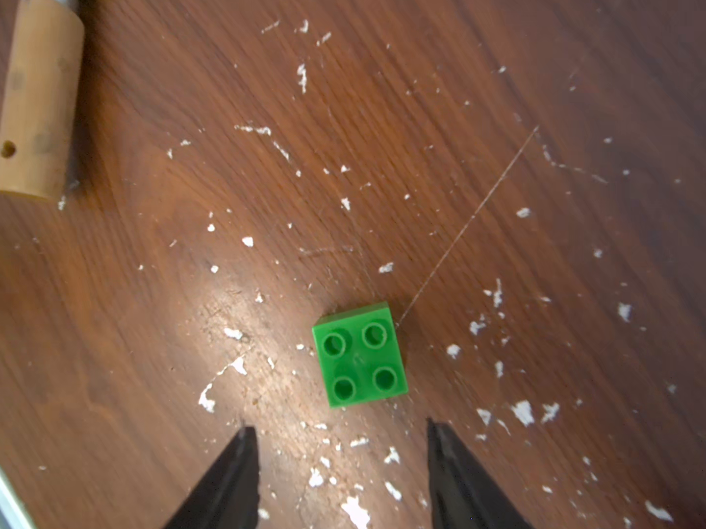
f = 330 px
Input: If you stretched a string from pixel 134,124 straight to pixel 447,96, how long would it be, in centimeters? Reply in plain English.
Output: In the real scene, pixel 134,124 and pixel 447,96 are separated by 14.8cm, point to point.
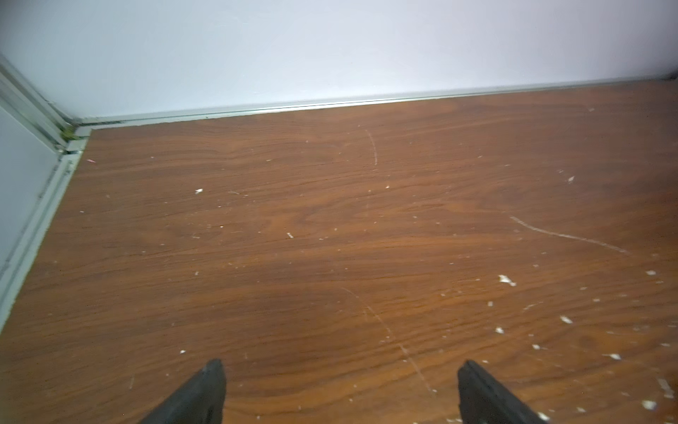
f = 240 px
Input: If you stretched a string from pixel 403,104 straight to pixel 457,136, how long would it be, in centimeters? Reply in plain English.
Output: In the real scene, pixel 403,104 and pixel 457,136 are separated by 10.8cm, point to point.
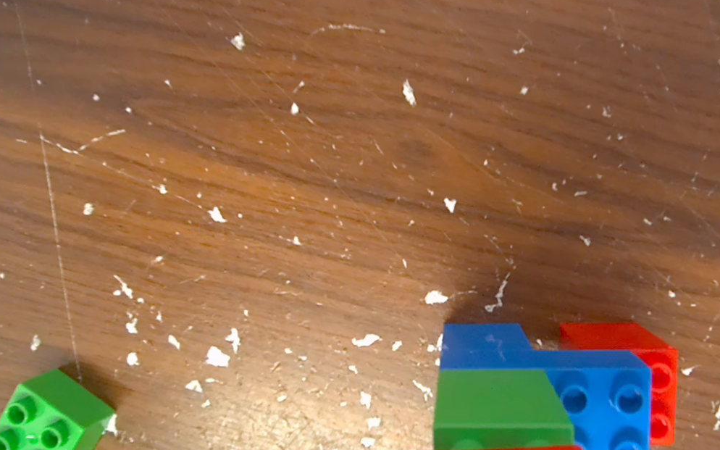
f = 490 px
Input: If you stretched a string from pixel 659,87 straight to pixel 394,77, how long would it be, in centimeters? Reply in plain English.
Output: In the real scene, pixel 659,87 and pixel 394,77 are separated by 10.3cm, point to point.
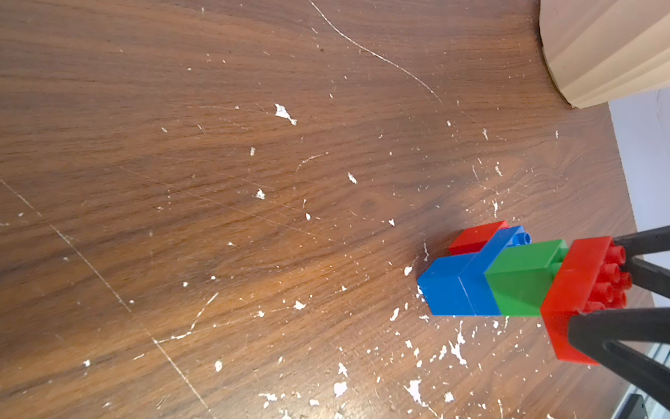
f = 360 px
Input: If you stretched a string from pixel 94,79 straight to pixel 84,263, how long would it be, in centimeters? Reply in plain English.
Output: In the real scene, pixel 94,79 and pixel 84,263 are separated by 8.2cm, point to point.
